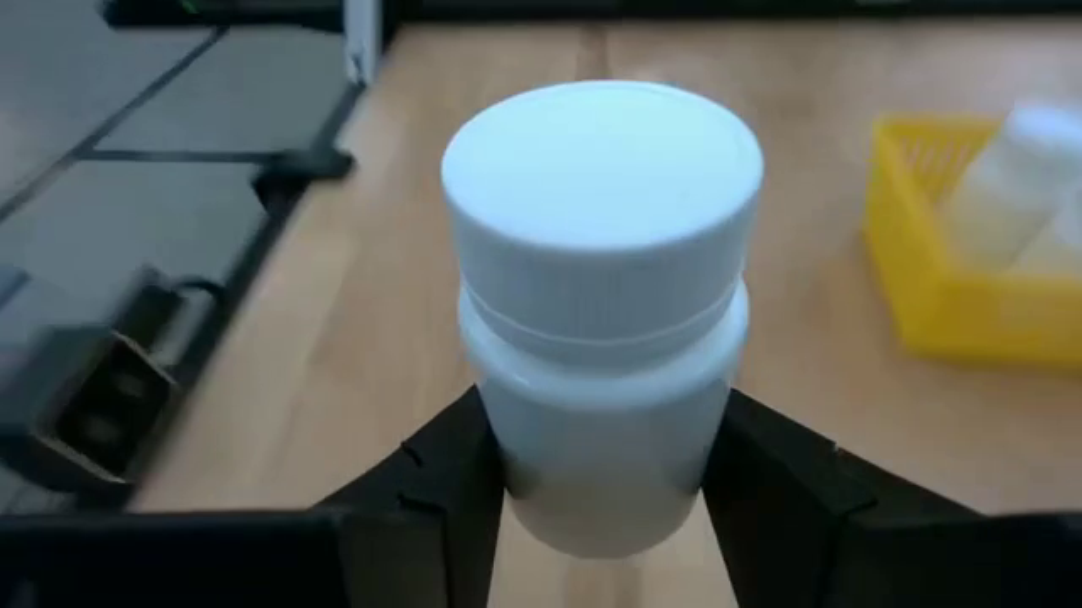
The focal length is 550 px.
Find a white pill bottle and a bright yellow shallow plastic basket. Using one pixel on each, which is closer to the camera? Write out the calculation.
White pill bottle: pixel (602, 171), depth ≈ 6.0 cm
Bright yellow shallow plastic basket: pixel (974, 314), depth ≈ 20.2 cm
Depths: 6.0 < 20.2
Closer to the camera: white pill bottle
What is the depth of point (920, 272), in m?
0.212
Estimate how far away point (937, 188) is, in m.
0.269
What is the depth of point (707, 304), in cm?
6.0
